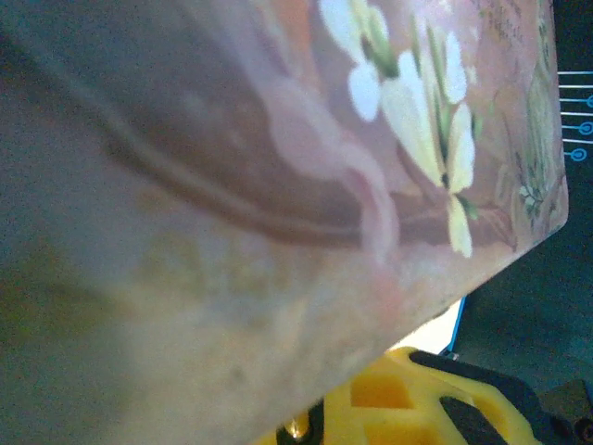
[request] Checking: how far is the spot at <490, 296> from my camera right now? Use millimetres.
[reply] about 599 millimetres
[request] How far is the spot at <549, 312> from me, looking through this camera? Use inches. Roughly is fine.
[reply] about 21 inches
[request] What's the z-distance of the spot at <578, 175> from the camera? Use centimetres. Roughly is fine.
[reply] about 51 centimetres
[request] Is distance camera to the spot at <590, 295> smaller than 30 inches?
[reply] yes
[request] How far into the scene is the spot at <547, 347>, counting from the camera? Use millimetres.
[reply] about 550 millimetres
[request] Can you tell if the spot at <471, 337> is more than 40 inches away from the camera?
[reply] no
